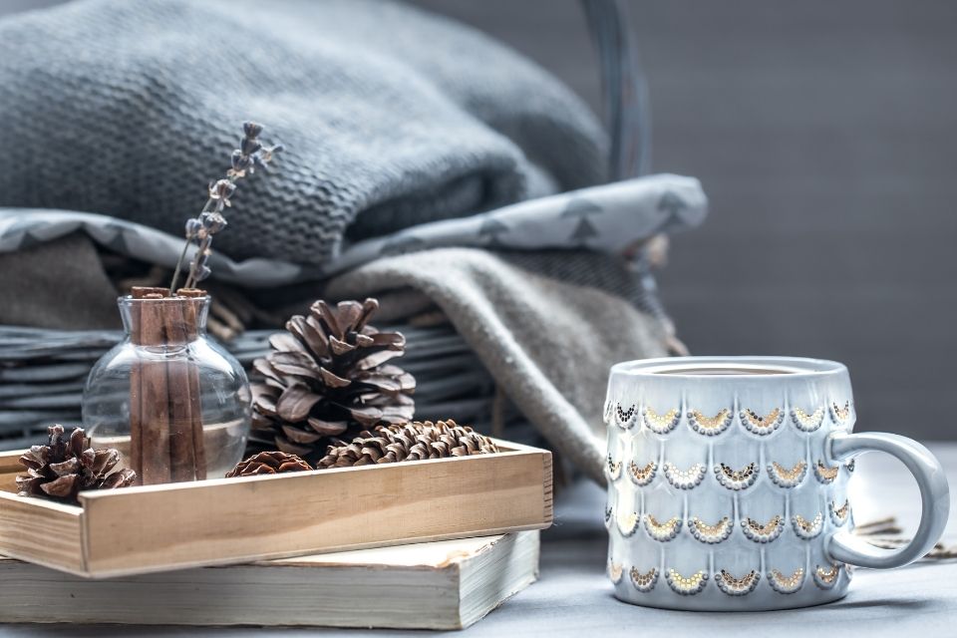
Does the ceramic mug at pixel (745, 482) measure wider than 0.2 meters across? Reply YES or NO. NO
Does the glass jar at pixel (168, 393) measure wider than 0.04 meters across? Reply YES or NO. YES
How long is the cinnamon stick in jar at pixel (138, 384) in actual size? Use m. 0.075 meters
